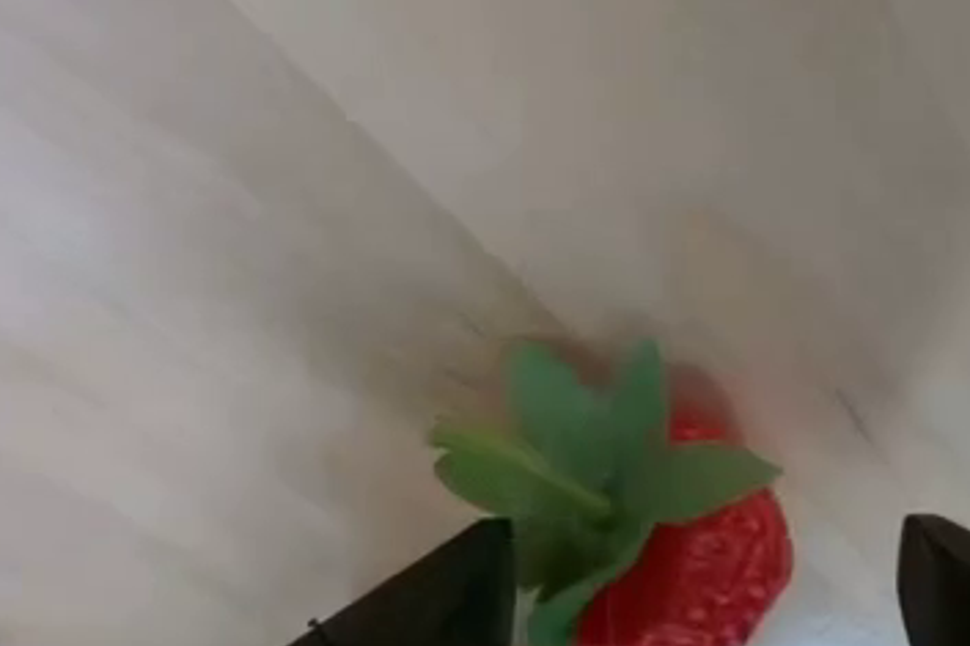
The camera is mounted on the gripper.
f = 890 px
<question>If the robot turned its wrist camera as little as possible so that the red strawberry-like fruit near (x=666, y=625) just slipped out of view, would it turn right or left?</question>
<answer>Left.</answer>
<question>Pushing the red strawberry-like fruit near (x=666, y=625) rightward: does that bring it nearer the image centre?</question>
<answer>No.</answer>
